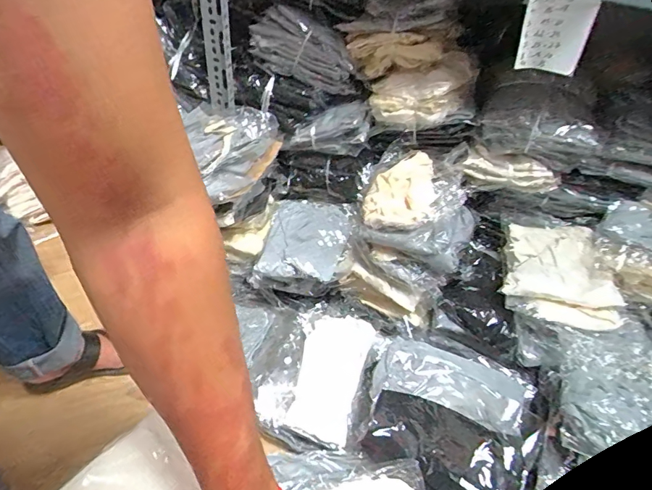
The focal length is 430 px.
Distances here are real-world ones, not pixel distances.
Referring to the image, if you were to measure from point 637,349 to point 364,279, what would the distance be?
1.602 ft

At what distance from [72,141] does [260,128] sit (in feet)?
2.498

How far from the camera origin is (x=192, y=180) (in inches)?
9.71

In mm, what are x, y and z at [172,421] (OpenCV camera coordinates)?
(-101, 117, 284)

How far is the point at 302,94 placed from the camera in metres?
0.966

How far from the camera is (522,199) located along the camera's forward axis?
992 millimetres

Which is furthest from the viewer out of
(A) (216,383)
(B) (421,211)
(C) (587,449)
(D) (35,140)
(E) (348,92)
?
(E) (348,92)

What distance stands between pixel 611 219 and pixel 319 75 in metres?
0.682

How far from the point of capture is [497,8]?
74.2 centimetres

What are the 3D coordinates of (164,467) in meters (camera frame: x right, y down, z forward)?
(-0.167, 0.229, 0.444)

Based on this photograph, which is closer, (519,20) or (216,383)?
(216,383)

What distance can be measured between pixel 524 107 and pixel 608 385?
1.717 feet

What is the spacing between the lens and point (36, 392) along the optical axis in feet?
2.722

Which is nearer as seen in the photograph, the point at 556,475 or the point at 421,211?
the point at 556,475

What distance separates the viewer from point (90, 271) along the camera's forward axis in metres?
0.248

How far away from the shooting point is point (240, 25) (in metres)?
0.974

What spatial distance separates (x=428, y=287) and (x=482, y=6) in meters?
0.520

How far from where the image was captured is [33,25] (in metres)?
0.159

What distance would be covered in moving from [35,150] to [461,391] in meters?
0.717

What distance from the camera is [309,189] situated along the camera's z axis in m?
1.054

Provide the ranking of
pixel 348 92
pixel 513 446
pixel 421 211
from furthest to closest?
pixel 348 92
pixel 421 211
pixel 513 446

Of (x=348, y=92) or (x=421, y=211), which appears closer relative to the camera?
(x=421, y=211)

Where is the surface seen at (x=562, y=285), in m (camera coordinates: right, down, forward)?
(0.446, 0.077, 0.810)
